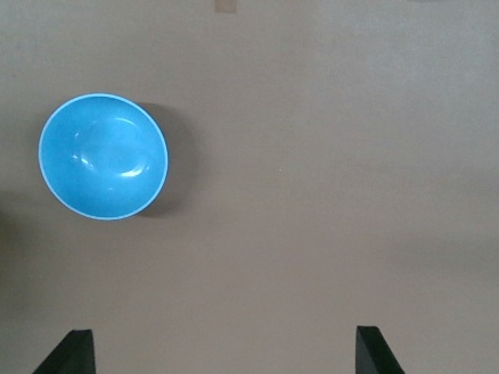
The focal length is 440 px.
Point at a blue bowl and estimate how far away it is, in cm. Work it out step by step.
Position in the image: (101, 157)
Edges: (39, 156), (168, 156)
Span in pixels = 168 − 39 = 129 px
Actual span ≈ 13.4 cm
Depth = focal length × actual span ÷ span in pixels = 440 × 13.4 ÷ 129 = 45.7 cm
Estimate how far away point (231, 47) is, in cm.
49.0
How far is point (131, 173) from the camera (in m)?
0.509
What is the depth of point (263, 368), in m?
0.575
